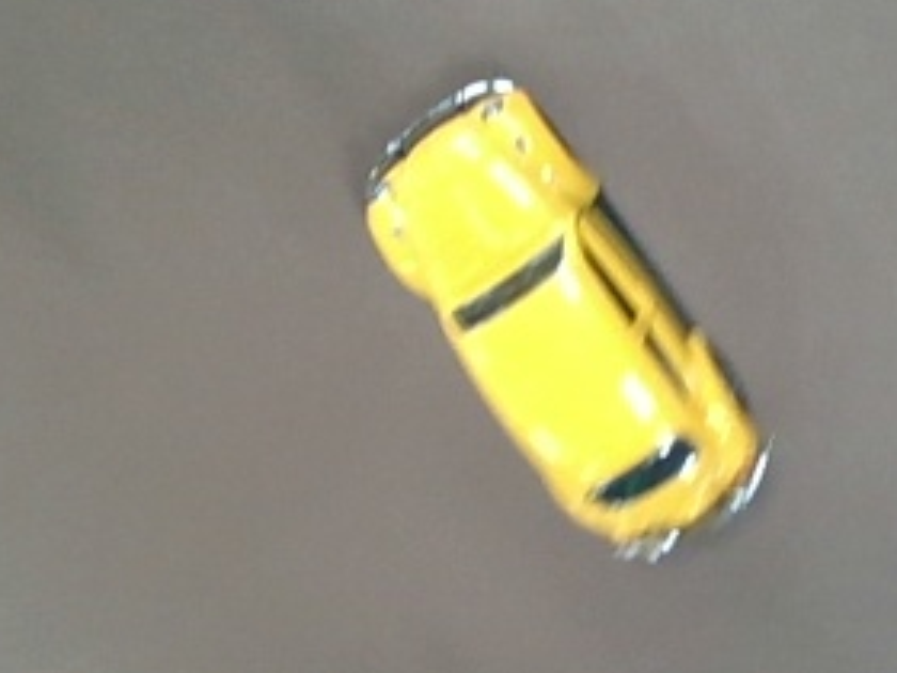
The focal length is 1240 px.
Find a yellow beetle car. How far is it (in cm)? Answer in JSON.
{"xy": [610, 392], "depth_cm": 26.0}
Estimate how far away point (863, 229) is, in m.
0.276
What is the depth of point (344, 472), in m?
0.308
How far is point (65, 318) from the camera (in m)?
0.308
